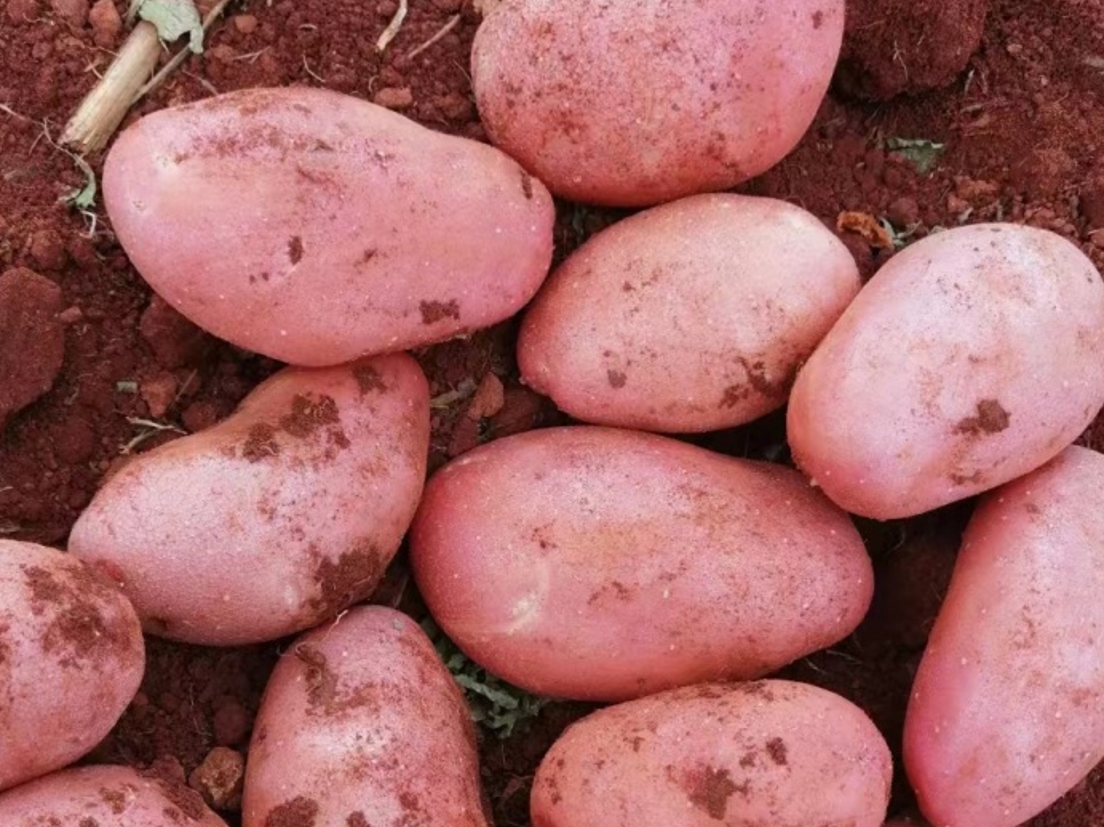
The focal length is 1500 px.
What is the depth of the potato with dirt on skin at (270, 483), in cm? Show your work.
Edge pixels: (84, 560), (417, 363)
Real span: about 10.8 cm
Span in pixels = sqrt((417 - 84)^2 + (560 - 363)^2) = 387 px
Depth = focal length * real span / span in pixels = 1500 * 10.8 / 387 = 41.9 cm
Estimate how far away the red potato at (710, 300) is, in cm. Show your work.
Edge pixels: (525, 313), (841, 313)
Real span: about 9.2 cm
Span in pixels = 841 - 525 = 316 px
Depth = focal length * real span / span in pixels = 1500 * 9.2 / 316 = 43.7 cm
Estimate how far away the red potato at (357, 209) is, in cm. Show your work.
Edge pixels: (106, 158), (529, 299)
Real span: about 12.2 cm
Span in pixels = sqrt((529 - 106)^2 + (299 - 158)^2) = 446 px
Depth = focal length * real span / span in pixels = 1500 * 12.2 / 446 = 41.0 cm
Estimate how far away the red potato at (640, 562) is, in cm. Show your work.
Edge pixels: (411, 562), (870, 562)
Real span: about 13.4 cm
Span in pixels = 870 - 411 = 459 px
Depth = focal length * real span / span in pixels = 1500 * 13.4 / 459 = 43.8 cm
